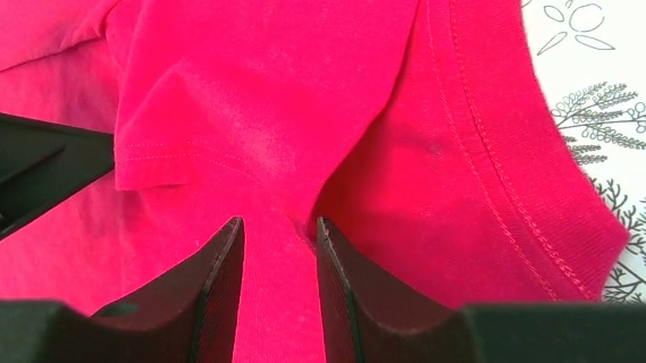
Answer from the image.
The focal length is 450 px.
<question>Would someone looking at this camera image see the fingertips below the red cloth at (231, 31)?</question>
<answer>Yes.</answer>
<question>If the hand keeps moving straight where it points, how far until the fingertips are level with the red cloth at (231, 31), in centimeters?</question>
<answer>Ignoring sideways offset, the red cloth at (231, 31) is ahead of the fingertips along the gripper's pointing direction by 9.9 centimeters.</answer>
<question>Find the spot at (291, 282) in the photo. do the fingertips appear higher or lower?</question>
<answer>The fingertips are higher in the photo.</answer>
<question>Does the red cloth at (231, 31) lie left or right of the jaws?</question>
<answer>Relative to the end effector, the red cloth at (231, 31) falls on the left.</answer>
